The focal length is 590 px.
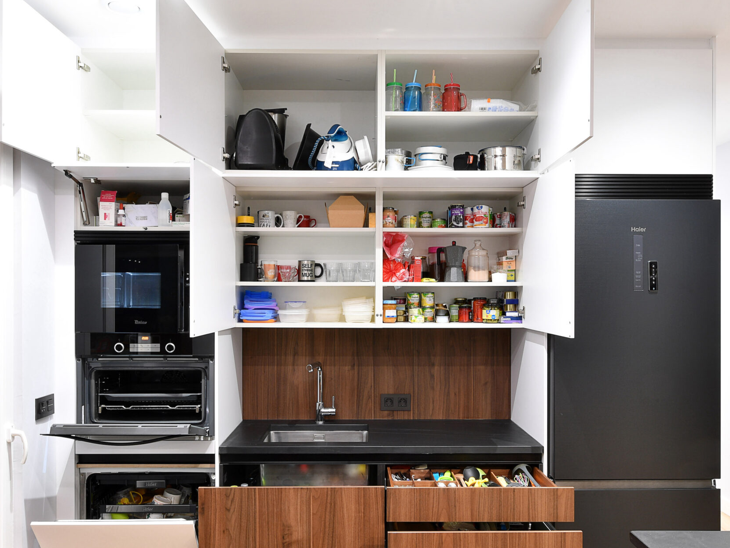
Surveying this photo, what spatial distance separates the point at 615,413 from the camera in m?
2.30

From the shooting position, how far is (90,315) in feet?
7.83

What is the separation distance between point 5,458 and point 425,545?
1536mm

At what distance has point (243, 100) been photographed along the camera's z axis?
9.43 feet

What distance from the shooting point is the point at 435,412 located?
2824 millimetres

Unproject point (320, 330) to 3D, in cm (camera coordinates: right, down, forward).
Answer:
(-22, 28, 284)

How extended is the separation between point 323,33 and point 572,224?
4.20ft

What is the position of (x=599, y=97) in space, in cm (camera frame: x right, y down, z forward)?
(100, -74, 255)

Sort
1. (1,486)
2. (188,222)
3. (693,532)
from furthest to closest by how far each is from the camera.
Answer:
(188,222) → (1,486) → (693,532)

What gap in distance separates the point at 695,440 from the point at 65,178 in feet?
9.04

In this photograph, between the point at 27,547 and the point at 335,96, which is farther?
the point at 335,96

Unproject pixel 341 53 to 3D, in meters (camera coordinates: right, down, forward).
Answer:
(-0.10, -0.89, 2.44)

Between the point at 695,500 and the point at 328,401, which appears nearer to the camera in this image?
the point at 695,500

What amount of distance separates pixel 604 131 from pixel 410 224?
91 centimetres

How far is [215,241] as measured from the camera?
2296mm

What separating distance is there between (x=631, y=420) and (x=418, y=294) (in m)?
1.01

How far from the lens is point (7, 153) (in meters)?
2.16

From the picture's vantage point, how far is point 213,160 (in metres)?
2.31

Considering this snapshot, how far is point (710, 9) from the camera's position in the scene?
7.49 ft

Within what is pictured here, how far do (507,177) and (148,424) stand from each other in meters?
1.71

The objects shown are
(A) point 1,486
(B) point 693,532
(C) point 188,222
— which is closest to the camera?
(B) point 693,532

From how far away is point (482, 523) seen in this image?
2.22 metres

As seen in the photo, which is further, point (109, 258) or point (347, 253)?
point (347, 253)
